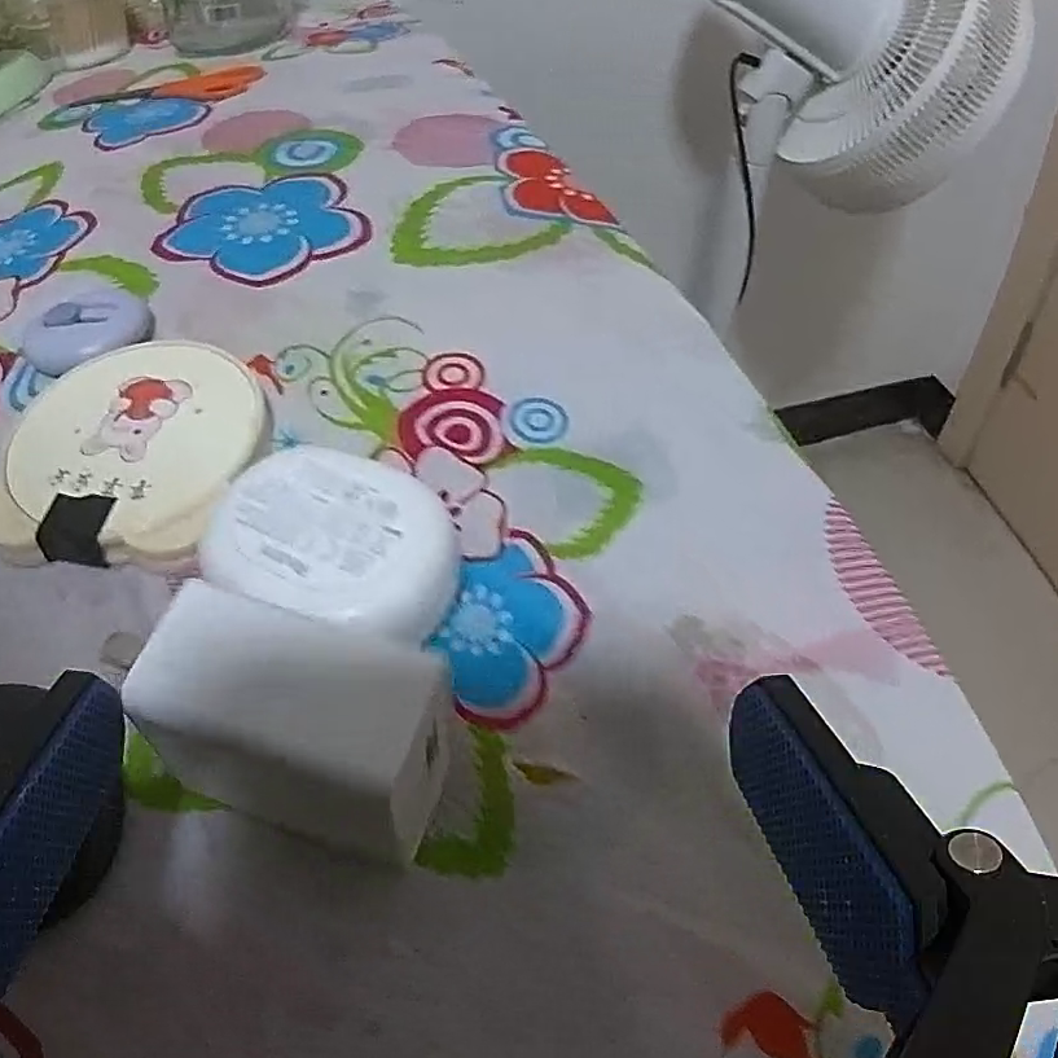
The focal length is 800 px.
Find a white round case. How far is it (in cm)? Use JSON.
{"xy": [326, 535], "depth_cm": 15.6}
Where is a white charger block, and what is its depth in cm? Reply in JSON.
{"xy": [303, 728], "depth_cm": 10.8}
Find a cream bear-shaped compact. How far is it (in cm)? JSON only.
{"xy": [135, 444], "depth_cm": 19.5}
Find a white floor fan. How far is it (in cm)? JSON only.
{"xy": [886, 53], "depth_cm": 48.0}
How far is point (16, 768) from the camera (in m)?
0.08
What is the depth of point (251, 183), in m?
0.32
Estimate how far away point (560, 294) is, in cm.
24.4
